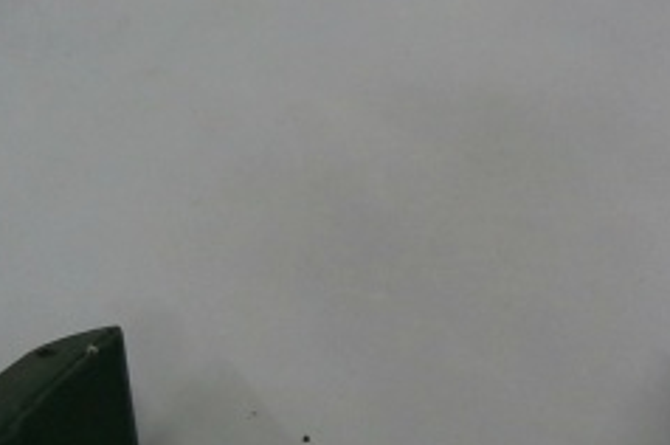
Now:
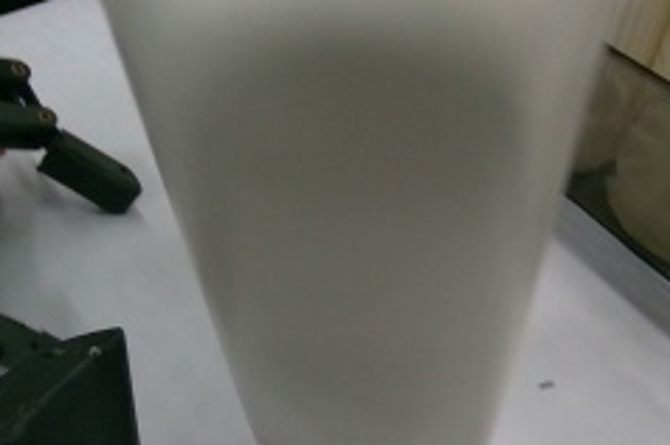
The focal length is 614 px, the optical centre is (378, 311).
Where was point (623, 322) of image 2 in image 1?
out of view
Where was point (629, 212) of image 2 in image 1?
out of view
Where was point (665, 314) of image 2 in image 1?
out of view
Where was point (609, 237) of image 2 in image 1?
out of view
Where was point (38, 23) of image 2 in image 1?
out of view
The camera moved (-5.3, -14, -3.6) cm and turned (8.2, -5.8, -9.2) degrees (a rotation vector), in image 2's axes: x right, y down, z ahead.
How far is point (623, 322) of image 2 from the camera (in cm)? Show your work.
In image 1: out of view, so can't triangulate
Depth ≈ 24.3 cm
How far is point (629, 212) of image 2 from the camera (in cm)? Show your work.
In image 1: out of view, so can't triangulate
Depth ≈ 25.1 cm
